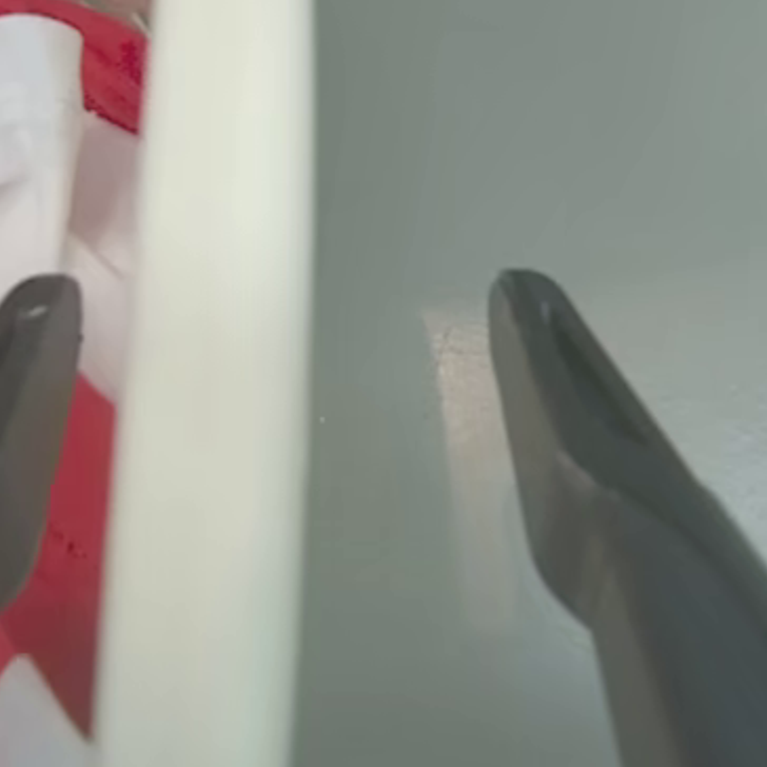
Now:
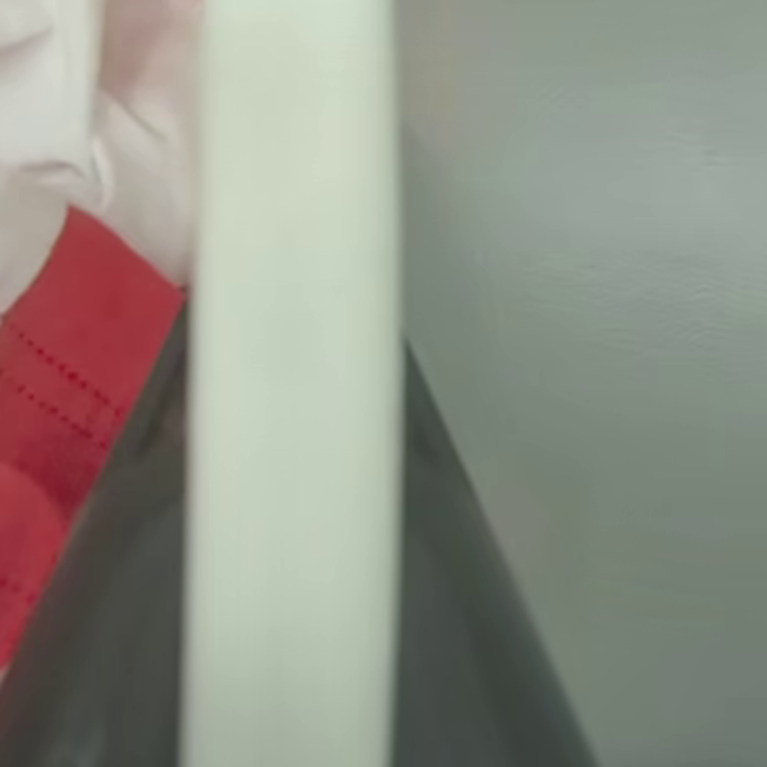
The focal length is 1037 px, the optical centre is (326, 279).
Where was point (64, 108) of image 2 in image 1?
[34, 249]
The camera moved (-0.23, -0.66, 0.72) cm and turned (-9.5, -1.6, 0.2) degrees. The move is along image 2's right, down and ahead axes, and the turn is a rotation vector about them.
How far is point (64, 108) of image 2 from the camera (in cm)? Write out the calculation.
Match in image 1: (34, 249)
Lens distortion: small
Corrected for the turn = (34, 249) rotated by (9.5, 1.6, -0.2) degrees = (60, 76)
Disparity in y = 76 - 108 = -32 px
Pixels from centre = 76 - 279 = -203 px
Depth = (focal length * move down - pixels from centre * move ahead) / disparity = (1037 * (-0.66) - (-203) * 0.72) / (-32) = (-684.42 - (-146.16)) / (-32) = -538.26 / (-32) = 16.8 cm
